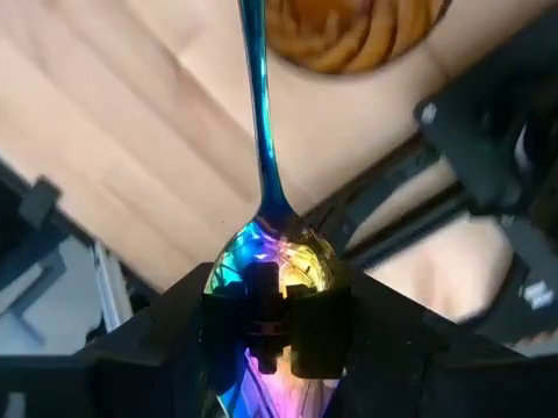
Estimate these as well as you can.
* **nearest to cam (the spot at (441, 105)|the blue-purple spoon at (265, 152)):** the blue-purple spoon at (265, 152)
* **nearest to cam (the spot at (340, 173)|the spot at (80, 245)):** the spot at (340, 173)
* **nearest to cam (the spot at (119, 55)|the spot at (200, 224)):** the spot at (119, 55)
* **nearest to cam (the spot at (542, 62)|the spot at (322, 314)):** the spot at (322, 314)
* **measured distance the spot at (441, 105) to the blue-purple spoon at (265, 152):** 21.2 cm
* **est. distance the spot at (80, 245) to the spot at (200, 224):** 14.0 cm
